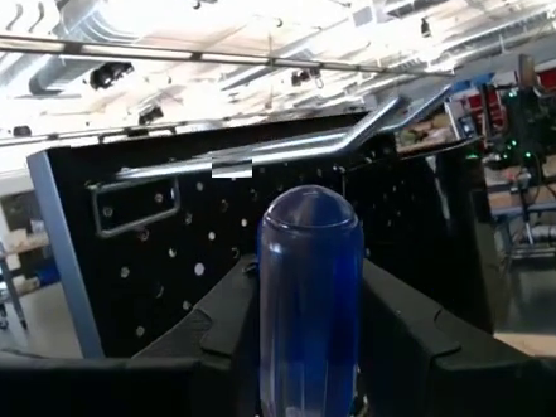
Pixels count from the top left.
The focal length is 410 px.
hey which is further back, the spot at (x=433, y=369) or the spot at (x=122, y=285)
the spot at (x=122, y=285)
What's the distance to the spot at (x=552, y=238) from the camera position (millimeters)?
2585 millimeters
Find the distance between the spot at (x=366, y=203) and the camera. Measure in millimeters.
303 millimeters
In terms of distance from the camera, does the spot at (x=206, y=320) exceed the spot at (x=322, y=92)?
no
Tell me the distance from the viewpoint to the spot at (x=421, y=318). Measure in millimeters.
72 millimeters
How far is it from the spot at (x=206, y=320) over to the spot at (x=322, y=92) (millimeters)?
5687 millimeters
How far is the spot at (x=421, y=318) from the spot at (x=552, y=238) (millimeters)?
3051 millimeters
